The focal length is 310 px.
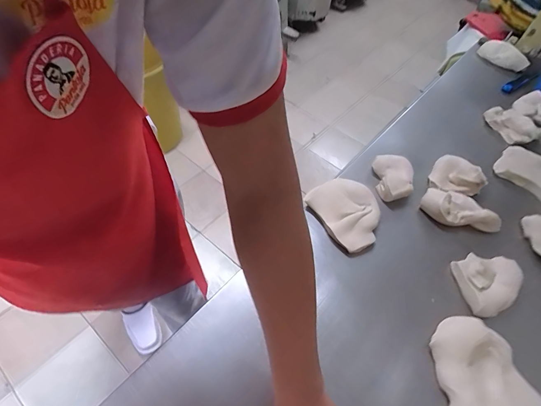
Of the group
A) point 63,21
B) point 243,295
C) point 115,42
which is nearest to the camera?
point 63,21

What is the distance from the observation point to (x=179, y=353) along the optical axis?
0.54 meters

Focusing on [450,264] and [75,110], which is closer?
[75,110]

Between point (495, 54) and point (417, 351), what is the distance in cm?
117.0

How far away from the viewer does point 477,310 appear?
1.785 feet

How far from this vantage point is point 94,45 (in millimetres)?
211

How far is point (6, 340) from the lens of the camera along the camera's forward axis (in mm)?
1236

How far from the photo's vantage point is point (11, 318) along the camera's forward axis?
1287mm

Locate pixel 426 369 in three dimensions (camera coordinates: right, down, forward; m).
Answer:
(0.250, 0.266, 0.491)

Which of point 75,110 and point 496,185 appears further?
point 496,185

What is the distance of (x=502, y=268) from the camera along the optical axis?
564 mm

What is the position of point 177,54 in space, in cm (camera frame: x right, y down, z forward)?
(-6.8, -10.7, 22.2)

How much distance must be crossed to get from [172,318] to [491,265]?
0.88 m

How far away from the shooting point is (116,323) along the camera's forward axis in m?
1.21

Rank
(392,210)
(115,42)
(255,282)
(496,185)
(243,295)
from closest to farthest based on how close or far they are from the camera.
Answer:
1. (115,42)
2. (255,282)
3. (243,295)
4. (392,210)
5. (496,185)

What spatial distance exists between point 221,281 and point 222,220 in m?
0.28

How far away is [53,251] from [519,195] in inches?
37.05

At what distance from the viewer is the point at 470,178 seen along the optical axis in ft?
2.27

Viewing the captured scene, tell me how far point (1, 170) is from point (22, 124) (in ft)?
0.14

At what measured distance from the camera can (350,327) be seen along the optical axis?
0.55 m

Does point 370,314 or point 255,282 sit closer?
point 255,282

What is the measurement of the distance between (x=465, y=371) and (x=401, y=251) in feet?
0.72

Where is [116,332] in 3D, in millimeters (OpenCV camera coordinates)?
(-600, 504, 1199)
